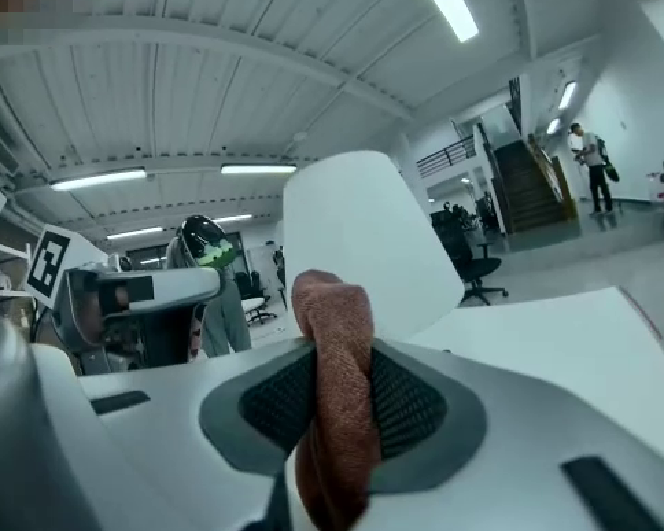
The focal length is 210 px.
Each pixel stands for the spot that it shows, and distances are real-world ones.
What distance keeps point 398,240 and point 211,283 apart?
170 mm

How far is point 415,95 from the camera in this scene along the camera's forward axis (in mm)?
2281

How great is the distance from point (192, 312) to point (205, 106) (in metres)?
2.656

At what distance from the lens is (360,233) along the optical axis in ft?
0.583

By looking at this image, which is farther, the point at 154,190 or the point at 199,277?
the point at 154,190

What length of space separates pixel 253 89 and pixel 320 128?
1.322m

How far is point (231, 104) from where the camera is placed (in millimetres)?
1820

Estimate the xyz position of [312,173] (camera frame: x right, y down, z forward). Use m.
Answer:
(-0.021, -0.093, 0.196)

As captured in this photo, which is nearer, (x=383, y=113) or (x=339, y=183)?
(x=339, y=183)

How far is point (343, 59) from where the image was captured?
1526mm

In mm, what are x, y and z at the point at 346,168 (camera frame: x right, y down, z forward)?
(13, -95, 187)

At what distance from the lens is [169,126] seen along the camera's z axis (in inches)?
69.89

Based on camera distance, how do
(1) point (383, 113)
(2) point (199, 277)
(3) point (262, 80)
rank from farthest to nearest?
(1) point (383, 113)
(3) point (262, 80)
(2) point (199, 277)

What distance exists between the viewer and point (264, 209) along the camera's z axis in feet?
16.364

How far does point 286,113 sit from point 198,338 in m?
2.929

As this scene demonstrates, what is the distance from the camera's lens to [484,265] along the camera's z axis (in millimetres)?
1924

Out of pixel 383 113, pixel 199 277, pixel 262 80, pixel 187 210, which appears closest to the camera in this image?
pixel 199 277

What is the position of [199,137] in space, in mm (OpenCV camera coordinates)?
(-1789, -1621, 2179)

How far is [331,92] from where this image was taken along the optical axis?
2.039 meters

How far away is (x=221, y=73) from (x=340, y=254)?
2397 millimetres

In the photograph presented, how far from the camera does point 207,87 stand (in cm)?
145.9

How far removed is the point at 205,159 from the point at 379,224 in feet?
11.319

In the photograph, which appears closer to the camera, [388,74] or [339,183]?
[339,183]
